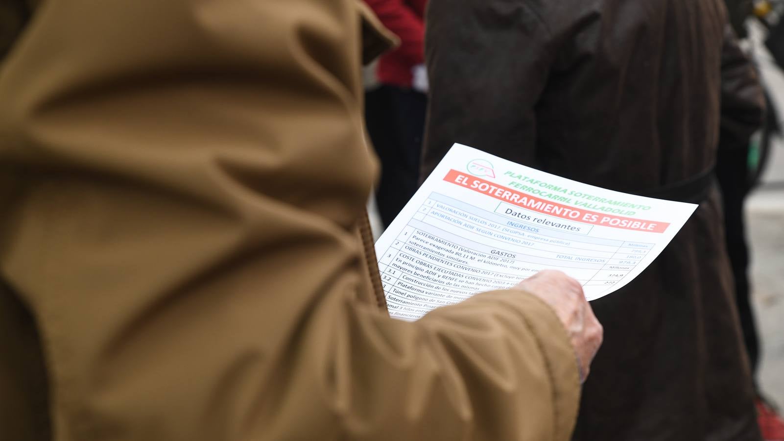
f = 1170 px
(1) Need depth of the printed document from the camera.
Solution: The distance from the camera to the printed document is 0.822 m.
